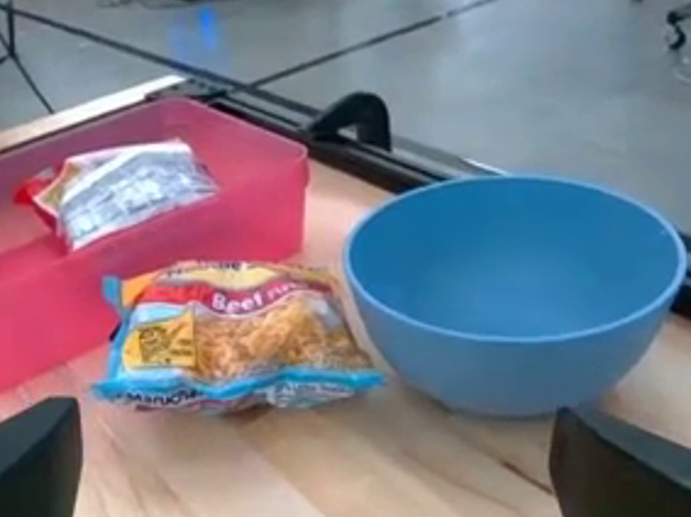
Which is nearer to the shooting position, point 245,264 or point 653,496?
point 653,496

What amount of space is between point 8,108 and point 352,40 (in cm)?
169.1

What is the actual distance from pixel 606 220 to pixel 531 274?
0.160 feet

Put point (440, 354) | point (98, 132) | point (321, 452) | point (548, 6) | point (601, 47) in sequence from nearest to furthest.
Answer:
point (440, 354) < point (321, 452) < point (98, 132) < point (601, 47) < point (548, 6)

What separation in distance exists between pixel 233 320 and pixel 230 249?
110 mm

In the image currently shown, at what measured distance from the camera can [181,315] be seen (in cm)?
38.3

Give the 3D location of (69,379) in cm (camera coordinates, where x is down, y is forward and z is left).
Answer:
(6.9, 43.4, 15.7)

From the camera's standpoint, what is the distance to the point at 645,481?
8.8 cm

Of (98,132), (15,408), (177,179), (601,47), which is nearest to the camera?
(15,408)

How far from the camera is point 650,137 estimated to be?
2.777 m

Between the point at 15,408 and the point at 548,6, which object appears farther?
the point at 548,6

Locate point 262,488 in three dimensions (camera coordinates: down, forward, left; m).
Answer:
(0.105, 0.355, 0.038)

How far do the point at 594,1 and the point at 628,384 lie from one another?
4.128 meters

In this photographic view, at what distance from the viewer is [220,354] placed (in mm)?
375

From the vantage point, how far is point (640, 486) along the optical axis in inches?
3.47

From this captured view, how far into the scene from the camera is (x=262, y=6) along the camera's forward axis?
4.800 metres

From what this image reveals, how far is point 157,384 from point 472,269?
0.188 m

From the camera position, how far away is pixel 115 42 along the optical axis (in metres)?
4.456

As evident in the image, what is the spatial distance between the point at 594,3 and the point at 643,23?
0.406 metres

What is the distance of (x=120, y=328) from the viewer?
0.392 metres

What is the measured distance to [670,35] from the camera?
361.8 cm

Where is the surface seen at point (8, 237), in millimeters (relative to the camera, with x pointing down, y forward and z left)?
(-16, 578, 255)

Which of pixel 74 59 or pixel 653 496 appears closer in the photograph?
pixel 653 496
